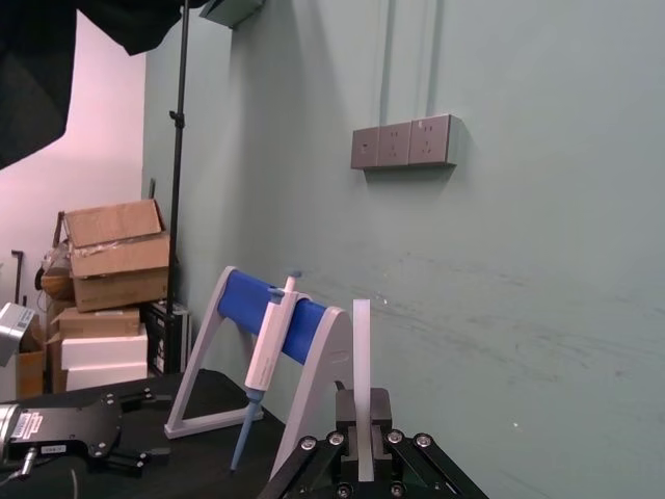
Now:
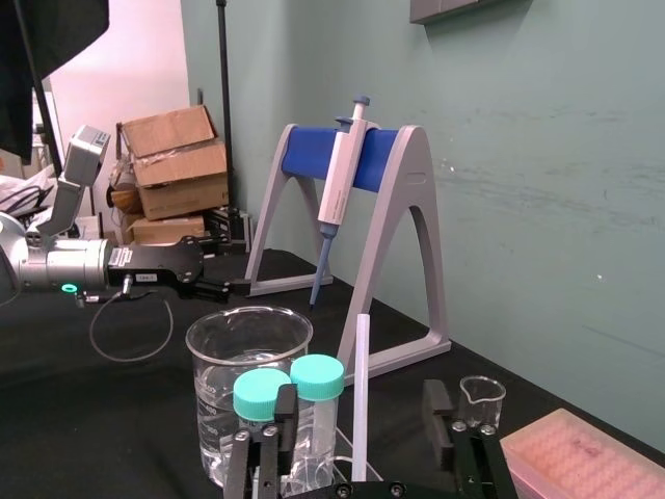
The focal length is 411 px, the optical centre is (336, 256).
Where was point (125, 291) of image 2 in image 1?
[25, 471]
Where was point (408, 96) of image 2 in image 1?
[348, 228]
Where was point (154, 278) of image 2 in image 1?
[62, 449]
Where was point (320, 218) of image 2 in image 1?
[247, 383]
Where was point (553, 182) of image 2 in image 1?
[473, 330]
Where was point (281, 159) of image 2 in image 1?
[218, 299]
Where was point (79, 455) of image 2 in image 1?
out of view
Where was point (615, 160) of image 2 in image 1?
[523, 319]
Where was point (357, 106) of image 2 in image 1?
[289, 279]
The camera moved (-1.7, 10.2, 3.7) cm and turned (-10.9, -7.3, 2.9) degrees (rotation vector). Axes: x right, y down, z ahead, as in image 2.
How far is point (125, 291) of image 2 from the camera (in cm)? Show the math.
Match in image 1: (25, 471)
Lens distortion: small
Corrected for the turn = (25, 471) rotated by (10.9, 7.3, -2.9) degrees = (127, 379)
Parallax in y = 379 - 291 = 88 px
Pixels from centre = 379 - 256 = 123 px
Depth = (focal length · move down - pixels from centre · move ahead) / parallax = (411 · 10.2 - 123 · 3.7) / 88 = (4192.2 - 455.1) / 88 = 3737.1 / 88 = 42.5 cm
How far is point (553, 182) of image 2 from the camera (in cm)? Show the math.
Match in image 1: (473, 330)
Lens distortion: small
Corrected for the turn = (473, 330) rotated by (10.9, 7.3, -2.9) degrees = (533, 244)
Parallax in y = 244 - 182 = 62 px
Pixels from centre = 244 - 256 = -12 px
Depth = (focal length · move down - pixels from centre · move ahead) / parallax = (411 · 10.2 - (-12) · 3.7) / 62 = (4192.2 - (-44.4)) / 62 = 4236.6 / 62 = 68.3 cm
